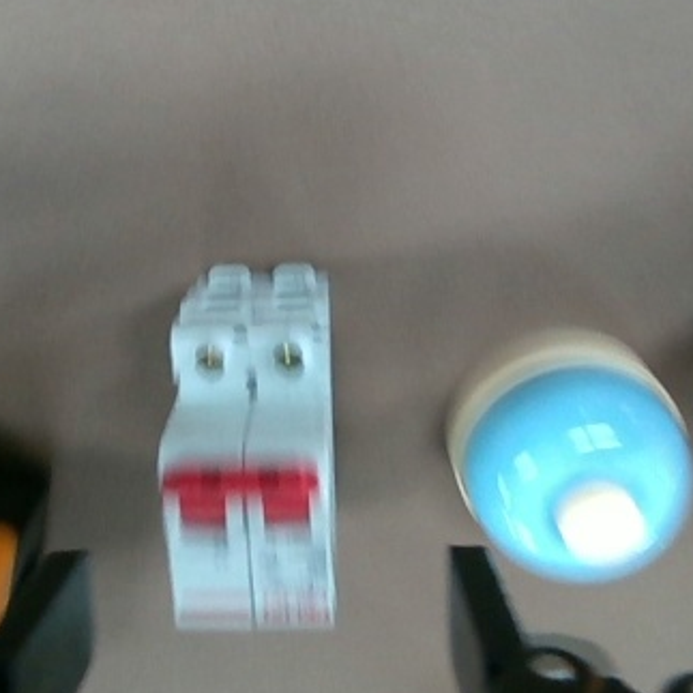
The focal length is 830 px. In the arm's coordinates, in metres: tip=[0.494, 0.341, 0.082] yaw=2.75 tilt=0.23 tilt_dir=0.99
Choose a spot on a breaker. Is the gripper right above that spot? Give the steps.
Breaker: pixel (247, 494)
Spot straight below the gripper: (273, 541)
Error right in the image ≈ -0.004 m
Error up in the image ≈ 0.012 m
Image right, in the arm's axes = (cos(yaw), sin(yaw)) = (cos(2.75), sin(2.75)) = (-0.924, 0.382)
Image up, in the arm's axes = (-sin(yaw), cos(yaw)) = (-0.382, -0.924)
Move = error right × image right + error up × image up = -0.004 × (-0.924, 0.382) + 0.012 × (-0.382, -0.924) = (-0.001, -0.013) m
New position = tip + move = (0.494, 0.341) + (-0.001, -0.013) = (0.493, 0.328) m
Length of the move = √((-0.001)² + (-0.013)²) = 0.013 m
Lined up (within 0.02 m)? 0.013 < 0.02, so yes
